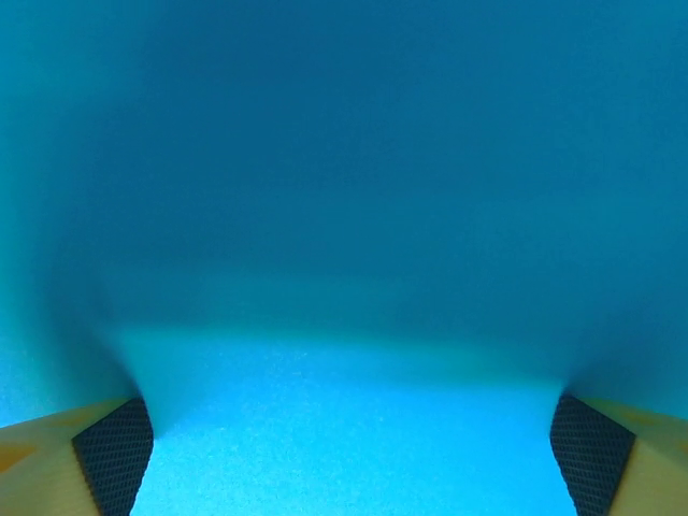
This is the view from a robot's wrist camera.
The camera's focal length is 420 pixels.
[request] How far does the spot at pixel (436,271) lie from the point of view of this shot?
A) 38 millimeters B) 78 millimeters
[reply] B
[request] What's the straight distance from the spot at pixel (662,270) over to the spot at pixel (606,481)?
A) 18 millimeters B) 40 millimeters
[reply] B
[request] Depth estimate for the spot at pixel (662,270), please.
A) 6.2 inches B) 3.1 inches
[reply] B
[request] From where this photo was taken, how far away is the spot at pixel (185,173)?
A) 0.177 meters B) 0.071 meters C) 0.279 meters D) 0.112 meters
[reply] B
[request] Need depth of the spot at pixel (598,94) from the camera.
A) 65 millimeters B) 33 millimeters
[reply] A
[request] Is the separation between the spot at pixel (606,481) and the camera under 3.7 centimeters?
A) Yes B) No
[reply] B
